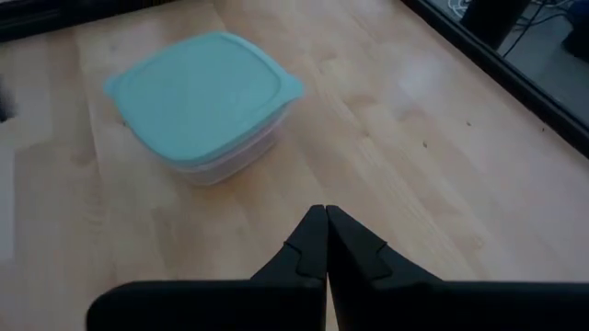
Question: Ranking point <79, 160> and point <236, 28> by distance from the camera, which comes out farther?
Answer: point <236, 28>

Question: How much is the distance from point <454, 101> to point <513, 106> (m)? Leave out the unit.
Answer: 0.078

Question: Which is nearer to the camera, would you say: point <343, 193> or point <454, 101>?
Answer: point <343, 193>

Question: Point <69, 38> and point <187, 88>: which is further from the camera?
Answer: point <69, 38>

